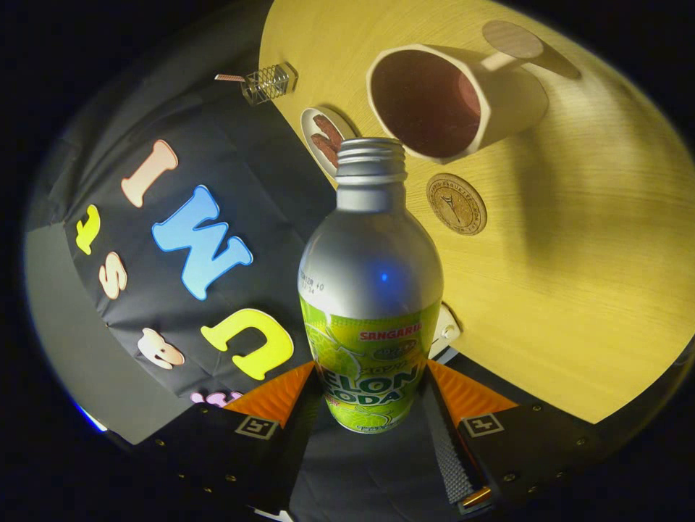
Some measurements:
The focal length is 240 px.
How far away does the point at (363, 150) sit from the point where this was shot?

0.074 m

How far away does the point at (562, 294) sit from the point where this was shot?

0.157 m

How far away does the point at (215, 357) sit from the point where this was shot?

0.706 m

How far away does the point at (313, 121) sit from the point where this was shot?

0.354 m

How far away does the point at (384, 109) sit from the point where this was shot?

0.097 m

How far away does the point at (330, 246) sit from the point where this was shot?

0.082 m

